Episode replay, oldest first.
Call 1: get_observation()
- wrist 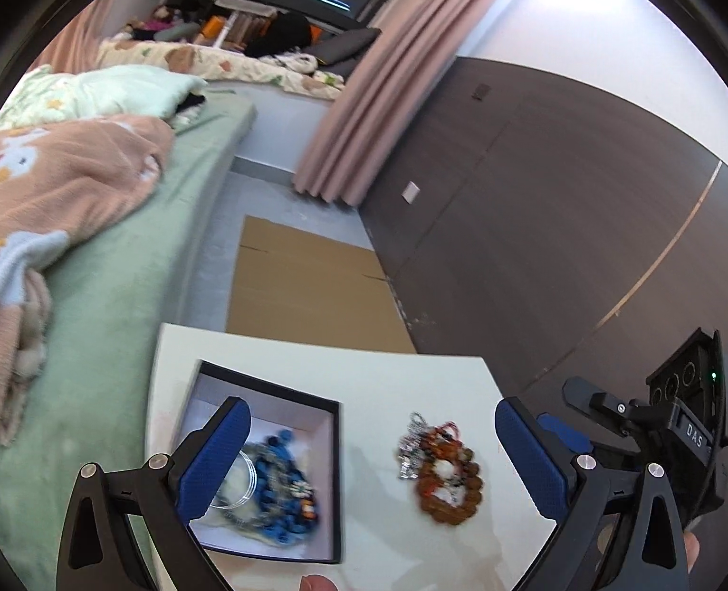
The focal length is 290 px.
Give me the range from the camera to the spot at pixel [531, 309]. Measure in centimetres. Around 70.7 centimeters
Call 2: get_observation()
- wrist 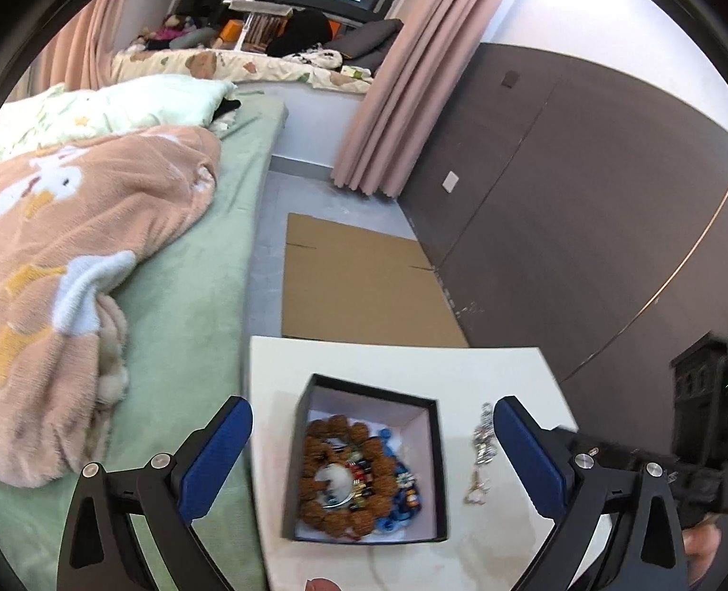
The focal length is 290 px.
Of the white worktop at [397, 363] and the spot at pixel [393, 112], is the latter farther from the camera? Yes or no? Yes
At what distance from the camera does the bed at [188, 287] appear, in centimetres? Around 27.3 centimeters
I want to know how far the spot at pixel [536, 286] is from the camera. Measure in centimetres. Around 79.9 centimeters
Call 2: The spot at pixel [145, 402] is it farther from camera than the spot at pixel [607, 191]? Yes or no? No
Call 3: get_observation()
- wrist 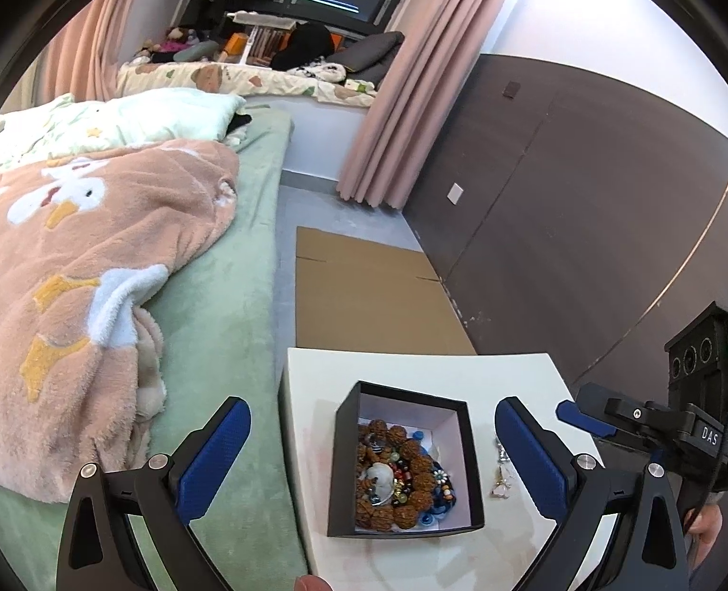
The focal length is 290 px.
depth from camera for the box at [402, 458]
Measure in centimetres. Around 21.4 centimeters
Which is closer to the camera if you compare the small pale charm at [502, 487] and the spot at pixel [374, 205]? The small pale charm at [502, 487]
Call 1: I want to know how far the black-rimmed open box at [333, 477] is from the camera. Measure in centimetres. Around 15.8 centimeters
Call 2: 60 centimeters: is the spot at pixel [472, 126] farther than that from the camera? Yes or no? Yes
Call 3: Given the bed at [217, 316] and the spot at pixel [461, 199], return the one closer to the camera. The bed at [217, 316]
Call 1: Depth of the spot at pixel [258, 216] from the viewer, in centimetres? Around 123.5 centimeters
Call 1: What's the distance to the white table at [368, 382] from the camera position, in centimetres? Around 29.8 centimeters
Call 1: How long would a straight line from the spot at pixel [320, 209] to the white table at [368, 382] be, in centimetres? Around 140.9 centimeters
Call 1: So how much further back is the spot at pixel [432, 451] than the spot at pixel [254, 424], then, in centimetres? Around 4.4 centimeters
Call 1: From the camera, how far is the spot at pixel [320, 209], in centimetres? Around 156.3 centimeters
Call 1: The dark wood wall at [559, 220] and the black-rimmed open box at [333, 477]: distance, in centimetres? Around 82.8 centimeters
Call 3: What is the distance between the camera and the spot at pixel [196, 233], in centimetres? Around 33.0 centimeters
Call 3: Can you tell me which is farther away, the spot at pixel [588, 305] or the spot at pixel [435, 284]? The spot at pixel [435, 284]
